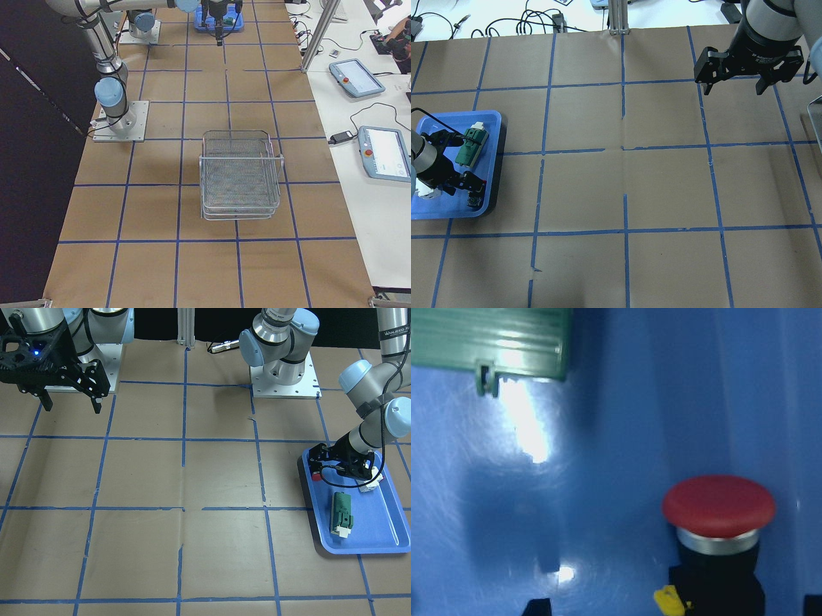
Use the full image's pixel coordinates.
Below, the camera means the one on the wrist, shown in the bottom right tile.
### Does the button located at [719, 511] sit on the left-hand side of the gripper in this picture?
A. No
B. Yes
A

